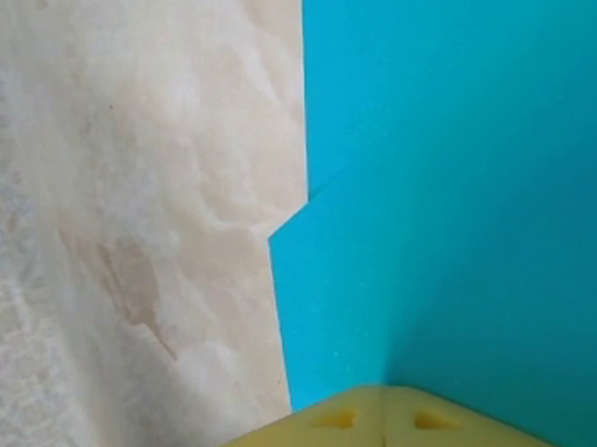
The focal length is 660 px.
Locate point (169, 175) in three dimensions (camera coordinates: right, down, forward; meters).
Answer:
(-0.026, -0.010, 0.137)

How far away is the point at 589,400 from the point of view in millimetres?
67

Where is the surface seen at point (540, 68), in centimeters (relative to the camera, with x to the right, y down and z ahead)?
(2.3, -1.5, 6.0)

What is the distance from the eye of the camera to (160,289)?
16.0cm

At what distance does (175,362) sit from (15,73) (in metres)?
0.110

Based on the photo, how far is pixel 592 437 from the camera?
0.068 metres

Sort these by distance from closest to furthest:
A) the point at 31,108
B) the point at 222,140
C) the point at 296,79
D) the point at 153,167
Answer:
the point at 296,79 → the point at 222,140 → the point at 153,167 → the point at 31,108

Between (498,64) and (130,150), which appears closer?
(498,64)

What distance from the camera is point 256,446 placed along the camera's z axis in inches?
3.02

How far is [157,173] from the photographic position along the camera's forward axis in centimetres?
14.2

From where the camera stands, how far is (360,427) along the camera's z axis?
79 mm

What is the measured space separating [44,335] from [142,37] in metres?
0.185

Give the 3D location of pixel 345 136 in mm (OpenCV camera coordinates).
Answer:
(6, -11, 86)

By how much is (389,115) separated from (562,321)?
0.031m

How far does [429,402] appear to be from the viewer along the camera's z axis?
0.085 metres

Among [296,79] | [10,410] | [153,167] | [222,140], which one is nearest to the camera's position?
[296,79]

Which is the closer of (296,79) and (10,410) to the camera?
(296,79)

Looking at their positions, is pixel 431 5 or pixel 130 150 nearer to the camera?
pixel 431 5

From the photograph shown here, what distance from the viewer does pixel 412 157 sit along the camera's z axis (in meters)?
0.077

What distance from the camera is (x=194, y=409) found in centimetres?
16.3

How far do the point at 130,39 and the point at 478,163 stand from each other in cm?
9.0

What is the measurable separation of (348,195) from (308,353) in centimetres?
3.2
